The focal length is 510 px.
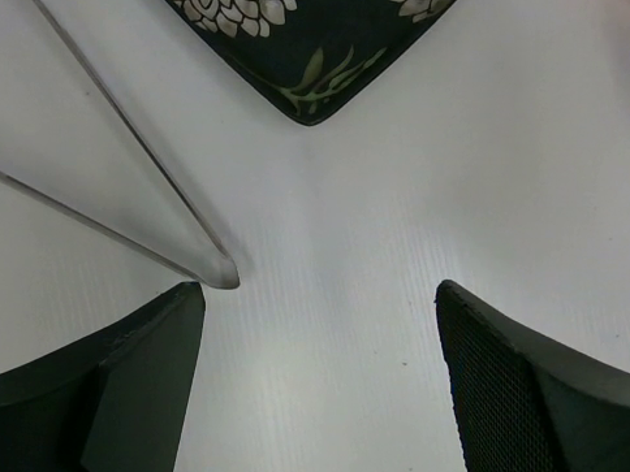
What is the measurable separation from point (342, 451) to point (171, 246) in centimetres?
17.6

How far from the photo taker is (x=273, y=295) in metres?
0.334

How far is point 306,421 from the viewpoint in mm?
334

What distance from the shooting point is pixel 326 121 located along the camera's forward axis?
34.4 cm

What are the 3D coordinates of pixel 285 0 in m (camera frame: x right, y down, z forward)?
(-0.019, -0.156, 0.334)

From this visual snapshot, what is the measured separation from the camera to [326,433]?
33.6cm

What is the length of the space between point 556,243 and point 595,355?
0.086m

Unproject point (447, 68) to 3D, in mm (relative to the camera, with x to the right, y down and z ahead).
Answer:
(94, -119, 359)

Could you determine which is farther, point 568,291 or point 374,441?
point 568,291

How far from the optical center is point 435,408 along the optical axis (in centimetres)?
34.8

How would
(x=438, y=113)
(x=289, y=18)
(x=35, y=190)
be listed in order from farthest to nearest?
1. (x=438, y=113)
2. (x=289, y=18)
3. (x=35, y=190)

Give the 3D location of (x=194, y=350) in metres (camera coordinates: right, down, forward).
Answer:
(-0.034, 0.032, 0.143)

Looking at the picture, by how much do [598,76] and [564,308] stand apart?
17.6 centimetres

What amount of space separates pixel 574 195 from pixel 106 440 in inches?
14.52

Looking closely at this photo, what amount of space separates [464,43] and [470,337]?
0.301m

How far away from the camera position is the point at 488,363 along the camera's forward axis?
105 millimetres

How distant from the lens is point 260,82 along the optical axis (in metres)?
0.313

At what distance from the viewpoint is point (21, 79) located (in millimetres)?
314

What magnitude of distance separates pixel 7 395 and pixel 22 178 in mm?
287

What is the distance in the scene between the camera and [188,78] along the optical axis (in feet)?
1.084

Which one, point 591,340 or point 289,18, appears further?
point 591,340

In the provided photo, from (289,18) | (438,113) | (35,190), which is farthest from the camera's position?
(438,113)
